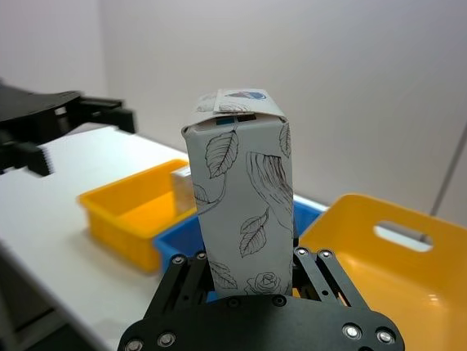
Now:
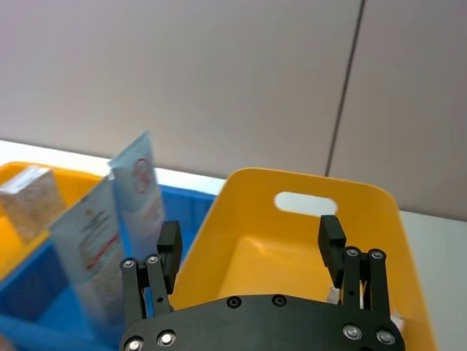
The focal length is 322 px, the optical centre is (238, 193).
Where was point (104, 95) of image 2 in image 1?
hidden
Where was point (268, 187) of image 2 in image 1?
[370, 214]
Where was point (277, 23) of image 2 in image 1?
[408, 87]
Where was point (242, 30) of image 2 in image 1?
[377, 89]
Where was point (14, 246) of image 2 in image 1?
[167, 216]
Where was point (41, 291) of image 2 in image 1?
[185, 246]
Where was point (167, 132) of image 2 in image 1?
[295, 159]
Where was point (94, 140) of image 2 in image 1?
hidden
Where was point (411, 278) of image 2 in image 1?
out of view
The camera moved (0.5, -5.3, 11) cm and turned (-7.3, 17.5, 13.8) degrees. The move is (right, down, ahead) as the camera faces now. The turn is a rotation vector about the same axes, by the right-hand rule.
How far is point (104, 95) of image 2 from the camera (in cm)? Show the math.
Same point in image 1: hidden, so can't triangulate
Depth ≈ 53.5 cm
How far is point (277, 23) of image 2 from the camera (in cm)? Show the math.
Same point in image 1: (408, 87)
Lens distortion: small
With the camera's turn undone = (408, 87) rotated by (7.3, -17.5, -13.8) degrees = (271, 27)
Shift in x = 271 - 277 = -6 px, too small to triangulate
Depth ≈ 39.7 cm
